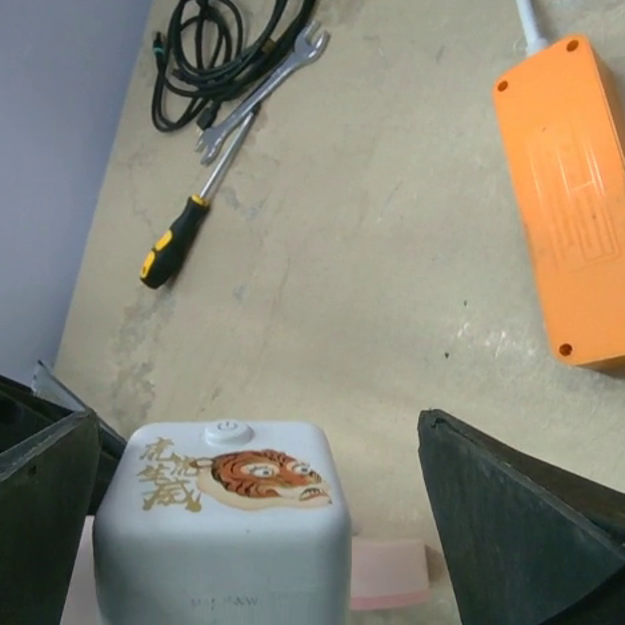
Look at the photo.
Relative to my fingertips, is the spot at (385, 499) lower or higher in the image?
Lower
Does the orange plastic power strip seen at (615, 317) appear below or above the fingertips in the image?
Above
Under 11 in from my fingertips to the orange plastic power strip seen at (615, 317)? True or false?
True
